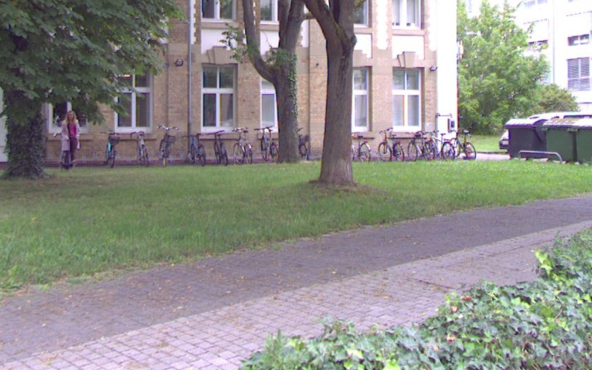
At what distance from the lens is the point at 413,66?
26.8 metres

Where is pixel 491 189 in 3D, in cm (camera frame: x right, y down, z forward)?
(348, 5, 1341)

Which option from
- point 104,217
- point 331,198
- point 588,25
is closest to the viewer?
point 104,217

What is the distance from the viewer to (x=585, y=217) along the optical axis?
9810mm

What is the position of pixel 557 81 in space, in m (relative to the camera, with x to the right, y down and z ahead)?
(17.50, -6.80, 50.00)

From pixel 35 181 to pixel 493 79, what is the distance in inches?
1211

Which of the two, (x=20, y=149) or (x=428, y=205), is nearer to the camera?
(x=428, y=205)

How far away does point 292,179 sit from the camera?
14295 millimetres

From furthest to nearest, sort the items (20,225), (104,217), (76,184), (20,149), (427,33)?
1. (427,33)
2. (20,149)
3. (76,184)
4. (104,217)
5. (20,225)

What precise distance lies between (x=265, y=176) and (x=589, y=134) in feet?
34.7

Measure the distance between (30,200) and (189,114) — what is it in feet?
41.6

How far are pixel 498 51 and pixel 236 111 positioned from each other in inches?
842

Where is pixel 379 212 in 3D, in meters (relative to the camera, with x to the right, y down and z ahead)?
(1.07, 0.33, 9.69)

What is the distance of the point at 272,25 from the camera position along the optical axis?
81.1ft

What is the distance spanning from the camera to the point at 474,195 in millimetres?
11444

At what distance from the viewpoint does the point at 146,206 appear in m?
10.4

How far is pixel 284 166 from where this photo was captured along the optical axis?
17.9m

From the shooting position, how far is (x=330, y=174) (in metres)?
12.1

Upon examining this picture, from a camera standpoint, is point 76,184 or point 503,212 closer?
point 503,212

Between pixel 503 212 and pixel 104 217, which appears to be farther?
pixel 503 212

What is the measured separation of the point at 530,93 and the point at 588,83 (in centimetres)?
1199

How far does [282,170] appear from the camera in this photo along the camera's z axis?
1694 cm

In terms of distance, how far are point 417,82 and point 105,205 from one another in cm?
1896
